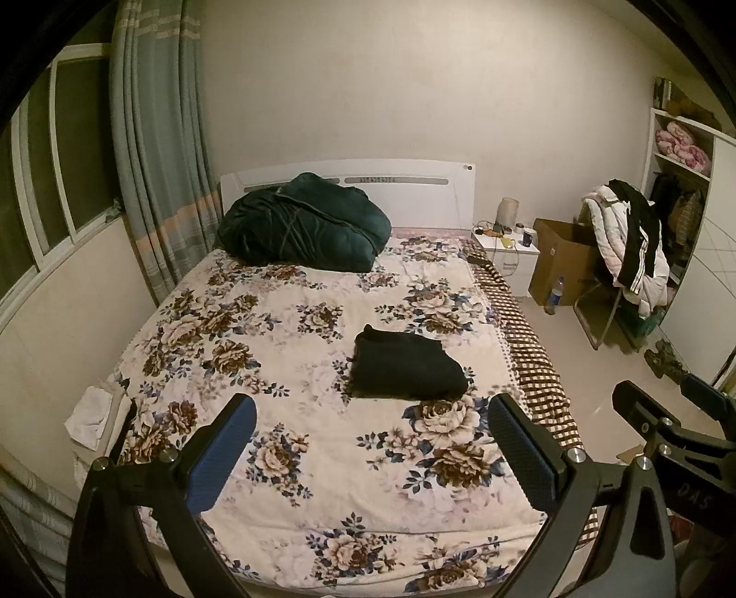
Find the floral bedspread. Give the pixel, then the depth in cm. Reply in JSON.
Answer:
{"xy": [285, 330], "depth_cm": 101.6}

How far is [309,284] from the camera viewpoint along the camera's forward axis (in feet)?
4.110

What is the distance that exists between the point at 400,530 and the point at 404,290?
0.929 metres

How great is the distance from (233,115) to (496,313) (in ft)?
6.452

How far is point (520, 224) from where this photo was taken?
6.102ft

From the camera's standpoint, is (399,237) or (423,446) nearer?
(423,446)

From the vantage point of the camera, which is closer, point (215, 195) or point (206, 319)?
point (206, 319)

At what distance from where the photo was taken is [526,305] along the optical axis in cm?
195.6

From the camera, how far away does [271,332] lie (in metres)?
1.009

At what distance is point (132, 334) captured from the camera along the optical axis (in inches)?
44.20

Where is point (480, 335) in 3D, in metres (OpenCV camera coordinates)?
(0.391, 0.073, 0.984)

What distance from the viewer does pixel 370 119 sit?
4.878ft

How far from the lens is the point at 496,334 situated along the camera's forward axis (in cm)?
98.7

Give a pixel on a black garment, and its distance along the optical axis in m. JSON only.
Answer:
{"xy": [407, 367], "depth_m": 0.861}

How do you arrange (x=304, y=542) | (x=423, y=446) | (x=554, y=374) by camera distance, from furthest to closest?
(x=554, y=374) > (x=423, y=446) > (x=304, y=542)

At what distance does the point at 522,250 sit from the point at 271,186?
169.1 centimetres

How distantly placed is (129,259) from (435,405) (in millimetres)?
1557

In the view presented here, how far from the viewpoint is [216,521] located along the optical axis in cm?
48.7

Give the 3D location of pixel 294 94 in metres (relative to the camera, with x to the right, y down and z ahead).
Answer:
(-0.491, -1.386, 1.359)
